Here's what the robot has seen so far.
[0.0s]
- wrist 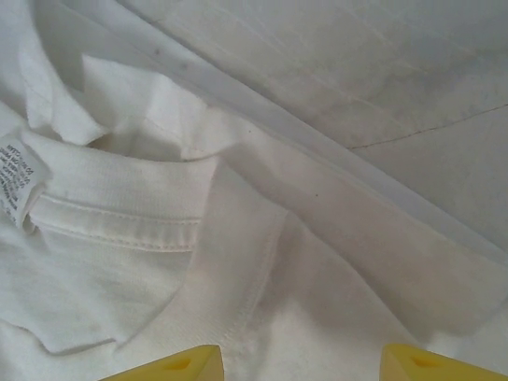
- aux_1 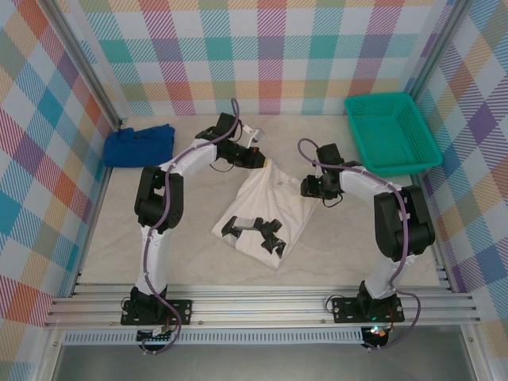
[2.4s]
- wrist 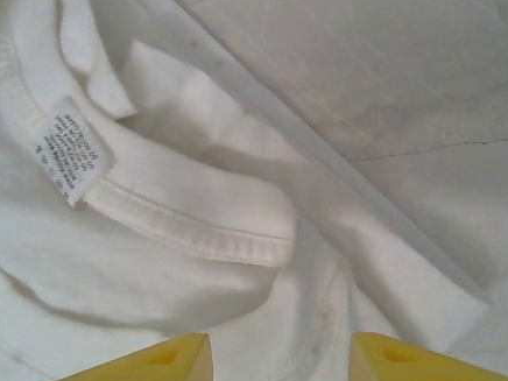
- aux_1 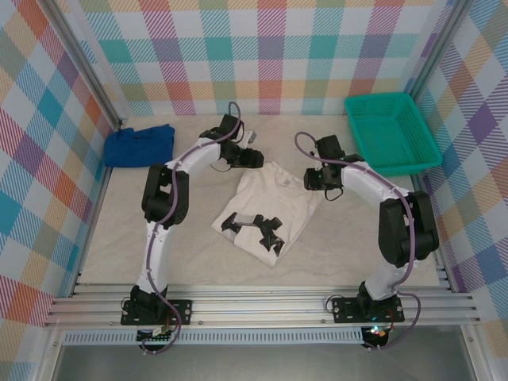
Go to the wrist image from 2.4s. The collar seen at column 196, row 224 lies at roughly 5.8 inches from the camera.
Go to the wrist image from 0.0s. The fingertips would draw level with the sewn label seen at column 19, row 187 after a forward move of 1.8 inches.
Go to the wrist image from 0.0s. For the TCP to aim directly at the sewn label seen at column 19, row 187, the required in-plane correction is 3.6 inches to the left and 1.2 inches up.
